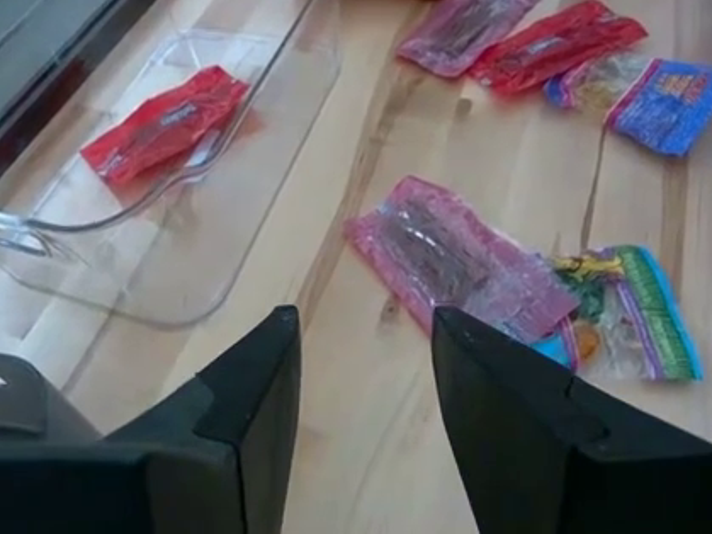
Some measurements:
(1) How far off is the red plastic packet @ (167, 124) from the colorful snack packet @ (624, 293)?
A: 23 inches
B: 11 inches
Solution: B: 11 inches
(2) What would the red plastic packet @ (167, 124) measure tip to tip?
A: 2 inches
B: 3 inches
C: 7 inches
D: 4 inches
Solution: D: 4 inches
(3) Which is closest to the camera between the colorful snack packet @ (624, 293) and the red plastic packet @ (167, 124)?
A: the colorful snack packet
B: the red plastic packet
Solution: A: the colorful snack packet
